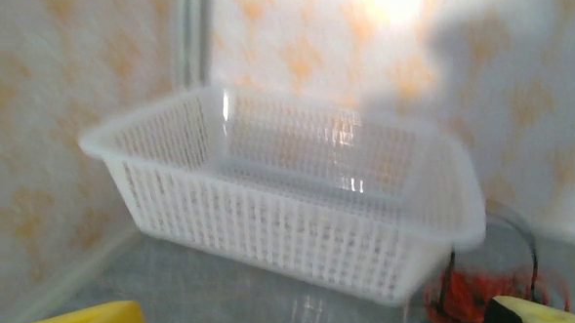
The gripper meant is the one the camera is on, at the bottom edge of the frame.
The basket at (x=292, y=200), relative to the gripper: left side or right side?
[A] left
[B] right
A
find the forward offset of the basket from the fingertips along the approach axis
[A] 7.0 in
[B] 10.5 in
A
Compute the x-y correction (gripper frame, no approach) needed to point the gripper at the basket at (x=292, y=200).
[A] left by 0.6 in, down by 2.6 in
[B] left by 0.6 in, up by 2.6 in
A
